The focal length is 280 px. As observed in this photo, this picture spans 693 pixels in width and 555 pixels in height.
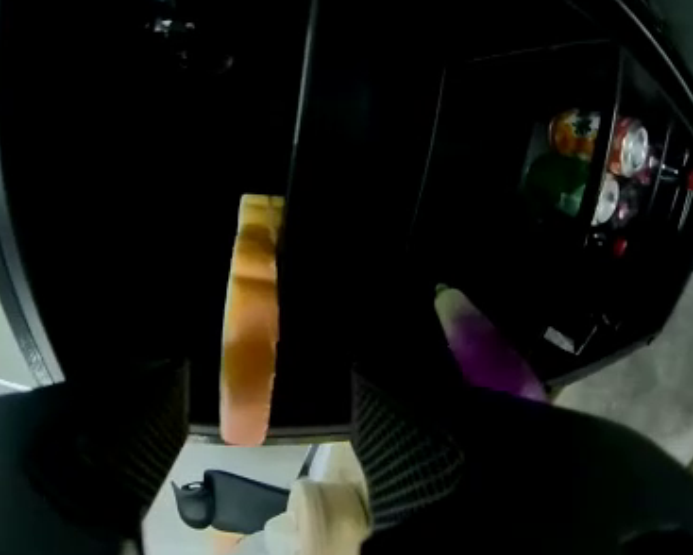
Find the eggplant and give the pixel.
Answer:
[482, 338]

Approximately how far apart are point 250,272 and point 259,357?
0.037 m

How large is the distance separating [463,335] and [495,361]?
3.7 centimetres

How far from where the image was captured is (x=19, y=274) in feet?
0.305

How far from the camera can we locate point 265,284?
0.376 feet

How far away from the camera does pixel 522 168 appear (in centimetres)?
39.0

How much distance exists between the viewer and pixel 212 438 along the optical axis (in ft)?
0.667

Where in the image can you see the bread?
(252, 289)

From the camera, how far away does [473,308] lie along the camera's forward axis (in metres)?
0.262

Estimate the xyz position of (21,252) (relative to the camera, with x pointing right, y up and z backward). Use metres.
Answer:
(-0.169, 0.006, -0.089)

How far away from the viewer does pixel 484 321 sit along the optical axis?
9.62 inches

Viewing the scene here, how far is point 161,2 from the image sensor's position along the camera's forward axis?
0.087 meters

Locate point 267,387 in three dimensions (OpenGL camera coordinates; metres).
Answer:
(-0.029, -0.044, -0.107)

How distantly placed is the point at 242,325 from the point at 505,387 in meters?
0.189

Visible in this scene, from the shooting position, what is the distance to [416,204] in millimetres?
368
